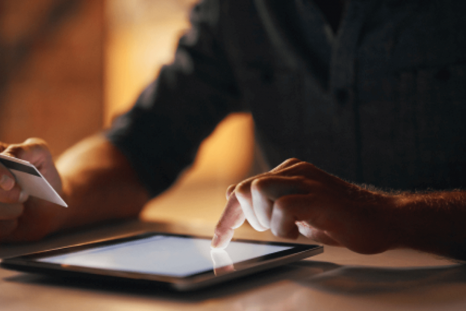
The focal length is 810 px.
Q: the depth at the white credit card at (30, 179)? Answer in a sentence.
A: Seen from the camera, the white credit card at (30, 179) lies at a depth of 0.781 metres.
